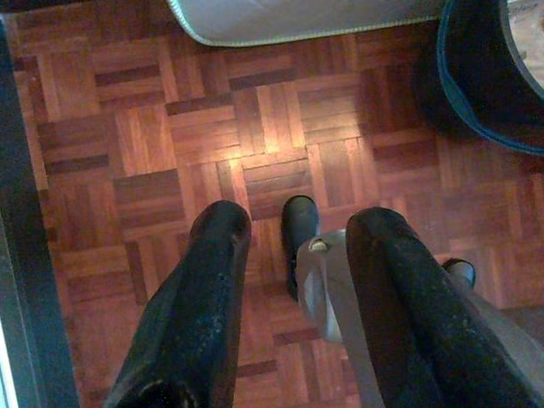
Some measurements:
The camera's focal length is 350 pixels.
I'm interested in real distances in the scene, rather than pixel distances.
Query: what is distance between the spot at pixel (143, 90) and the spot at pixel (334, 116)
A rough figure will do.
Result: I get 35 cm.
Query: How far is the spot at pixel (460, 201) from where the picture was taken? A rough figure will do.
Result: Roughly 65 cm from the viewpoint.
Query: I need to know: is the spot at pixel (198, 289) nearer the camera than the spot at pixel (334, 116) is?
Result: Yes
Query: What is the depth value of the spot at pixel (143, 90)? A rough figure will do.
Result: Its depth is about 63 cm.
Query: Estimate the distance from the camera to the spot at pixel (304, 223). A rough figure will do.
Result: About 61 cm.
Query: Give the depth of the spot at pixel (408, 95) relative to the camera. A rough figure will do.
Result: Estimated at 63 cm.
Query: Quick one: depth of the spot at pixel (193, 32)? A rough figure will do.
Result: About 56 cm.
